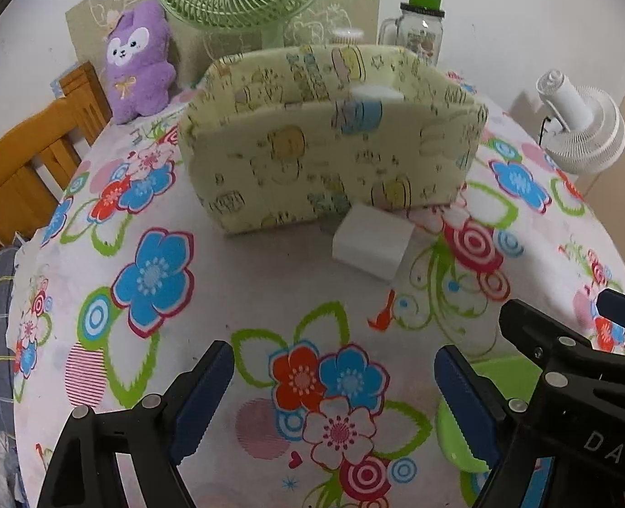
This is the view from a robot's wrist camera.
**Depth comparison between the white block at column 371, row 241 and the lid at column 451, row 435: which is farther? Answer in a sentence.**
The white block is the more distant one.

**Distance from the pale yellow cartoon-print box at column 329, row 150 to the lid at column 451, row 435? Tell me briefly.**
0.181 meters or so.

**how far is the white block at column 371, row 241 from point column 479, row 470 in real life
Tell me briefly.**
Somewhere around 0.163 meters.

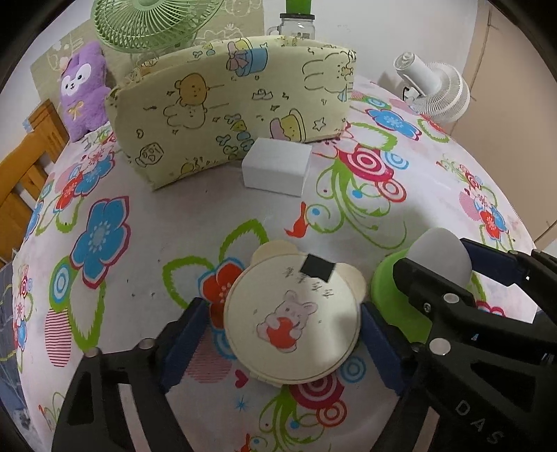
**Depth comparison between the white charger block at column 276, row 167 and the cream bear-shaped compact at column 292, row 319: which is farther? Answer in a sentence.**
The white charger block is the more distant one.

**Distance from the cream bear-shaped compact at column 292, row 319 to point column 371, row 204? Tell me briefly.**
0.108 meters or so.

**how far is the yellow cartoon-print box at column 229, row 104 from the white charger block at column 276, row 167 in real life
Tell me briefly.**
Somewhere around 0.059 meters.

